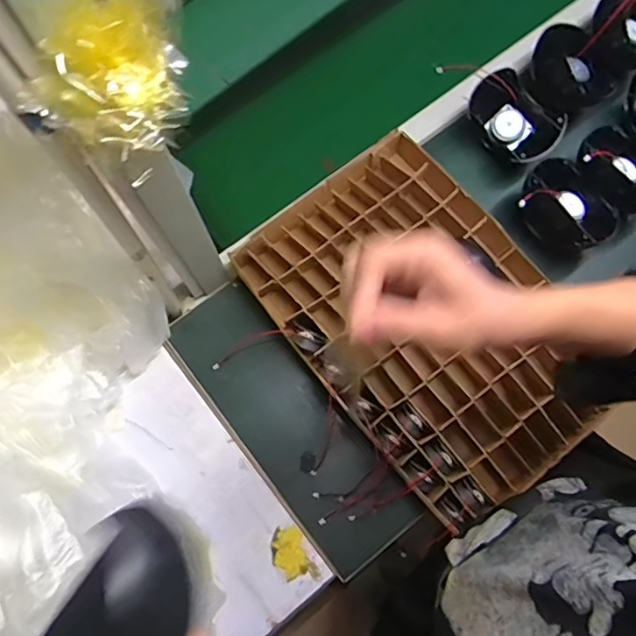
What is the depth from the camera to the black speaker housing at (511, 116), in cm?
76.3
